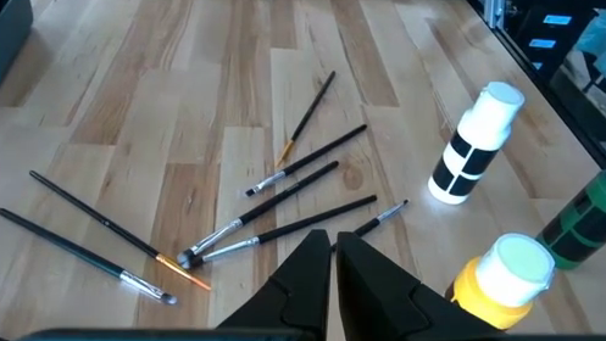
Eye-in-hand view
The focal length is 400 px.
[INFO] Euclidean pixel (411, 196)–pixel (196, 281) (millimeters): 182
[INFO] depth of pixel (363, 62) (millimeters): 467
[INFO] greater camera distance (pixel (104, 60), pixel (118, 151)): pixel (104, 60)
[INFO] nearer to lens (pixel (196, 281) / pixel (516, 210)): pixel (196, 281)
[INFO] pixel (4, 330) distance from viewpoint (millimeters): 214
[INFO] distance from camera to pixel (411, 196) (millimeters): 326
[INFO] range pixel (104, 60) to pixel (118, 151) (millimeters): 143
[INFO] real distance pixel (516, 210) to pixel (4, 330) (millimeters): 369
